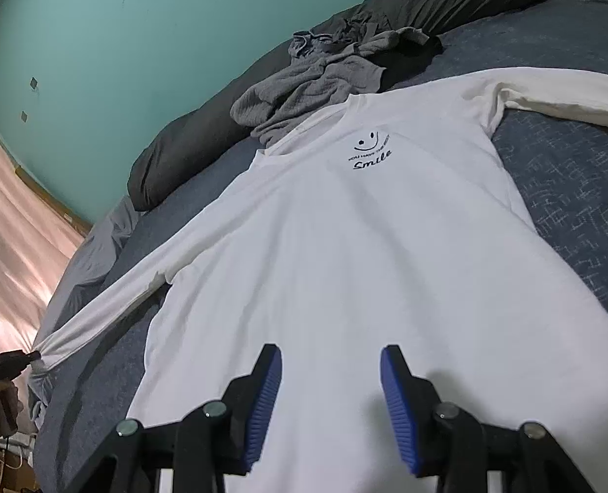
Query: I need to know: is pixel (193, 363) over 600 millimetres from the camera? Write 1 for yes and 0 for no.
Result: 0
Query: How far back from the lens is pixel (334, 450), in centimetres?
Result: ~13.4 centimetres
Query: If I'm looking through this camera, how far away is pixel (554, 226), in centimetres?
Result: ~14.1 centimetres
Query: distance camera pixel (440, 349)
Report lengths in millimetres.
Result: ~140 millimetres
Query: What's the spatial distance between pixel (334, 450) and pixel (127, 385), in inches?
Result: ~14.4 inches
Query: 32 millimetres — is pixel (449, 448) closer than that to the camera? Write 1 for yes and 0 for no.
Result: 0
